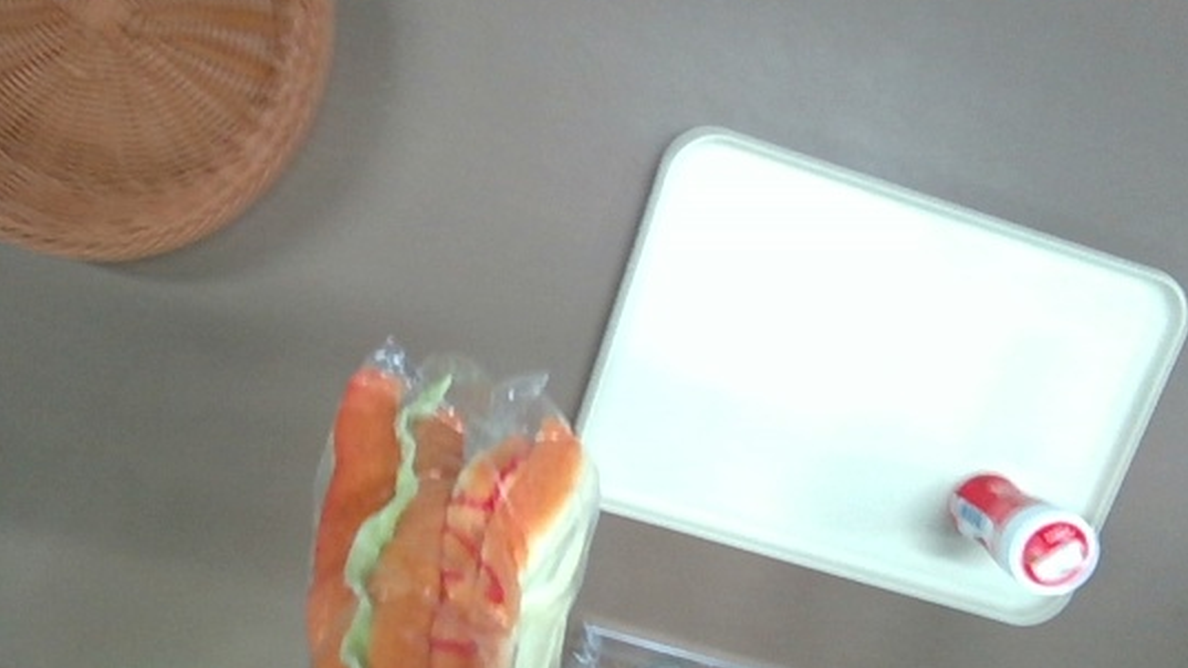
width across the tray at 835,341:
26.7 centimetres
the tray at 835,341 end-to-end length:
37.7 centimetres
